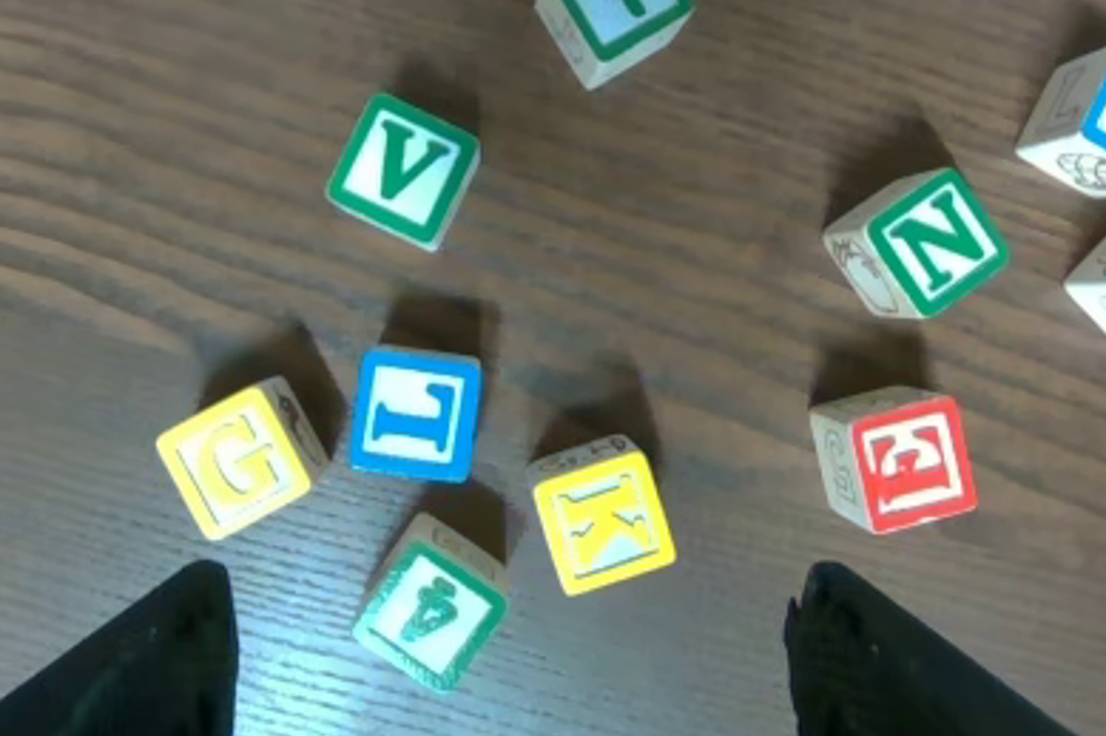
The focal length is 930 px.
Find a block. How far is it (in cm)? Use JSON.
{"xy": [618, 7], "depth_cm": 23.6}
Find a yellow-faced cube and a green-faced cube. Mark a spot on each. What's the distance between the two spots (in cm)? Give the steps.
Yellow-faced cube: pixel (245, 456), depth ≈ 23.1 cm
Green-faced cube: pixel (914, 245), depth ≈ 23.7 cm
Offset in the image plane ≈ 17.8 cm
Depth offset = 23.7 − 23.1 = 0.6 cm
Distance = √(offset in the image plane² + depth offset²) = √(17.8² + 0.6²) = 17.8 cm
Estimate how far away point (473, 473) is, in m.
0.263
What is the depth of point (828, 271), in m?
0.267
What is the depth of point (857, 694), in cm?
7.8
